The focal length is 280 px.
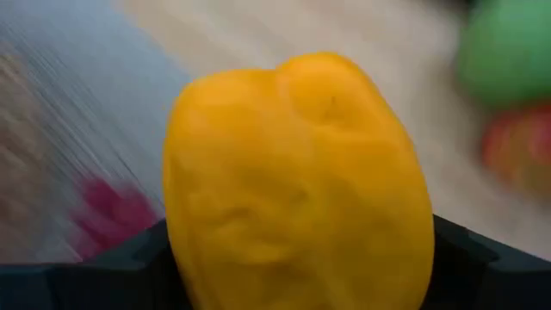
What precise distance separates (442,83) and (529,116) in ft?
0.195

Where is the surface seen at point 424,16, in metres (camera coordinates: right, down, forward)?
(0.124, -0.115, 0.226)

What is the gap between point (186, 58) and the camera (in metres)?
0.246

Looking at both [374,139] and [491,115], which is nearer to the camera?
[374,139]

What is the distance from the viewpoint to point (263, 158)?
63 mm

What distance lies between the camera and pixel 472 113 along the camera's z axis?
211 mm

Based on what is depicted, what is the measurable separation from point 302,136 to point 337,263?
3.0cm

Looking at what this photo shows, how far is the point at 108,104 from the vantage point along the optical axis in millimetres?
243

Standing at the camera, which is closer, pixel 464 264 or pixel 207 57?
pixel 464 264

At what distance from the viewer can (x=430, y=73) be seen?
0.214 metres

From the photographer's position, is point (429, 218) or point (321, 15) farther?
point (321, 15)

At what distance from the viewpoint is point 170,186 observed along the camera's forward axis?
6.7 cm

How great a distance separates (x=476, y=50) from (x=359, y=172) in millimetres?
190

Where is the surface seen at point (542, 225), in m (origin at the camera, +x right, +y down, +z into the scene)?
(0.194, 0.049, 0.199)

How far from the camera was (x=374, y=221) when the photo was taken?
0.206 ft

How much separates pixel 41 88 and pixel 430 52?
324 millimetres

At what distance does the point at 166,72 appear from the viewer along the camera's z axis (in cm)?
24.7

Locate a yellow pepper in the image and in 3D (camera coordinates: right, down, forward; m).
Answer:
(296, 180), at (0.005, 0.005, 0.063)
